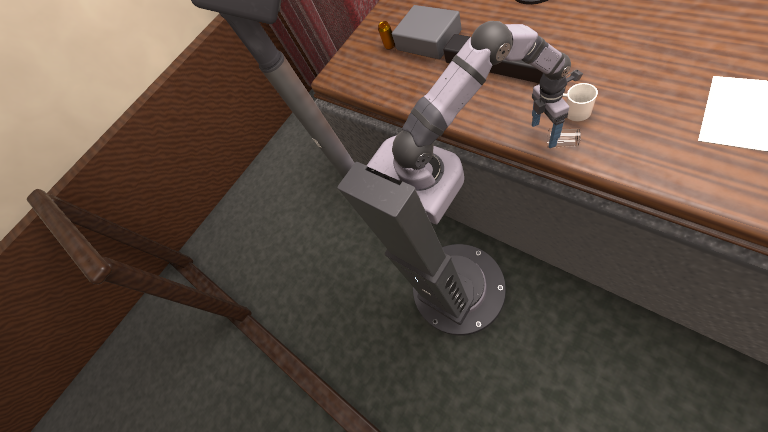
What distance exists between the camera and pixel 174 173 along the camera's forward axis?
95.13 inches

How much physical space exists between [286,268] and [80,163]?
1293mm

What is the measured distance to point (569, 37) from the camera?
1.450 m

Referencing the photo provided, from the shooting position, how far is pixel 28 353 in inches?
85.12

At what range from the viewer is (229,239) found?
2.574 m

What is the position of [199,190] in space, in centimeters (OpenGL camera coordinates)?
(-134.3, 18.6, -261.0)

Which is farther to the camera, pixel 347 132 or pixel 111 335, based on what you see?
pixel 111 335

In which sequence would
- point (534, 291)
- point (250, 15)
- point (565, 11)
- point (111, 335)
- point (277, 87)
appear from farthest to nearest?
point (111, 335) → point (534, 291) → point (565, 11) → point (277, 87) → point (250, 15)

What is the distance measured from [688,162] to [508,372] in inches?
44.21

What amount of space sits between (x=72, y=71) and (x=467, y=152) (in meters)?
2.148

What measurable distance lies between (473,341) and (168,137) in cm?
220.3

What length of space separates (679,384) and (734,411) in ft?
0.585

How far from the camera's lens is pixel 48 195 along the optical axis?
1804 millimetres

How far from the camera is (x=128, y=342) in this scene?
8.005 ft

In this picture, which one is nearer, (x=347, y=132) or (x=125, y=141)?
(x=347, y=132)

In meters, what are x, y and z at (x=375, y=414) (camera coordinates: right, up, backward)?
(-0.042, -0.981, -1.771)

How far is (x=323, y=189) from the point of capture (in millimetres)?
2513

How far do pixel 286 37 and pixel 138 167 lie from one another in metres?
1.333

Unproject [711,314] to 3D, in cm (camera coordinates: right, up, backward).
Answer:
(121.5, -36.6, -133.0)

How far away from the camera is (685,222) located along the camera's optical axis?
108.8 centimetres

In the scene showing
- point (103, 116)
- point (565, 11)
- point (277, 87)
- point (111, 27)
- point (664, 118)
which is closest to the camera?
point (277, 87)

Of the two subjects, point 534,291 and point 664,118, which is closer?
point 664,118

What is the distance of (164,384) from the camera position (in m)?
2.210
